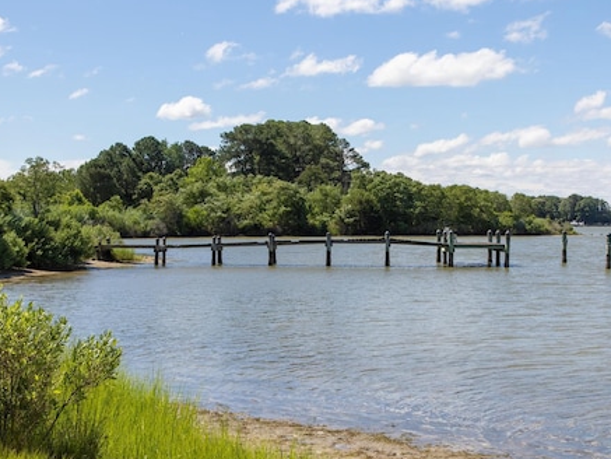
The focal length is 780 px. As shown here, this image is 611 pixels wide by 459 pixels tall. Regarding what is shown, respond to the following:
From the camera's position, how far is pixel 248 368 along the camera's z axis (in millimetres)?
16290

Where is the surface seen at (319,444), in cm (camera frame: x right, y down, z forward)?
(19, 286, 1041)

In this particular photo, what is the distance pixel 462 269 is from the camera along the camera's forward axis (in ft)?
166

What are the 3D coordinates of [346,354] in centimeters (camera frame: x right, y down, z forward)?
(94, 290, 1812)

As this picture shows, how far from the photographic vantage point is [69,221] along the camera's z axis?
46.7 meters

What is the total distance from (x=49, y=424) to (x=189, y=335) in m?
13.6

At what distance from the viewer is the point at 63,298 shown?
29.5m

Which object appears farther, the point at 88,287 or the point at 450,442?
the point at 88,287

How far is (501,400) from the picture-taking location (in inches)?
529

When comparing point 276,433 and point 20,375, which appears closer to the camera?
point 20,375

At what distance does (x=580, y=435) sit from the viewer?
11.3 m

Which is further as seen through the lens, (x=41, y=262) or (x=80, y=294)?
(x=41, y=262)

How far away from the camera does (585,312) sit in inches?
1080

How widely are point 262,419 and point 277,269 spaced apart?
3804cm

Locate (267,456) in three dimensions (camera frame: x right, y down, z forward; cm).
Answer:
(-38, 227, 779)

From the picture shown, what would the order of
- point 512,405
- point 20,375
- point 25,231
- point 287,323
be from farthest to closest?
point 25,231, point 287,323, point 512,405, point 20,375

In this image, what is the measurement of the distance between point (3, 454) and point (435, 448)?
19.5ft

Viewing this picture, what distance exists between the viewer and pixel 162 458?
7211 millimetres

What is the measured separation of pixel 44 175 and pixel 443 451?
64.9m

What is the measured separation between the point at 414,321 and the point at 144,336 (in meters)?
8.60

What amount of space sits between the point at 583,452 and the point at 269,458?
505 centimetres

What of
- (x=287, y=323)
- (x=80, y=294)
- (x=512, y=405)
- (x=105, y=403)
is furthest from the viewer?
(x=80, y=294)

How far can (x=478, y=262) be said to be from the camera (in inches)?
2249
